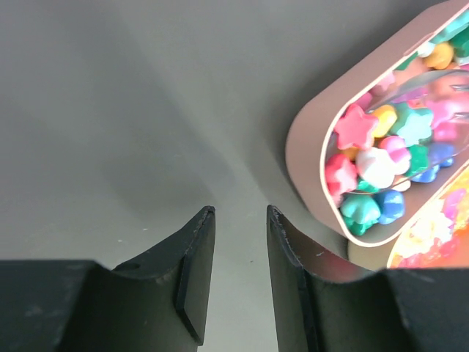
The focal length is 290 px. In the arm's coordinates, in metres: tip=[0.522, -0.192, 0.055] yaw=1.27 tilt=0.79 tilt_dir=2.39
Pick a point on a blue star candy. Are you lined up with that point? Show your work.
Blue star candy: at (412, 127)
Going straight down, the gripper lands at: (221, 199)
Error right in the picture: about 0.114 m
Error up in the picture: about 0.043 m
Picture right, in the arm's axes = (cos(yaw), sin(yaw)) = (cos(1.27), sin(1.27)) = (0.296, 0.955)
Picture up, in the arm's axes = (-sin(yaw), cos(yaw)) = (-0.955, 0.296)
Move = error right * picture right + error up * picture up = 0.114 * (0.296, 0.955) + 0.043 * (-0.955, 0.296) = (-0.007, 0.122) m
Goal = tip + move = (0.522, -0.192) + (-0.007, 0.122) = (0.515, -0.070) m
Distance to move = sqrt((-0.007)^2 + 0.122^2) = 0.122 m
Lined up (within 0.02 m)? 0.122 >= 0.02, so no
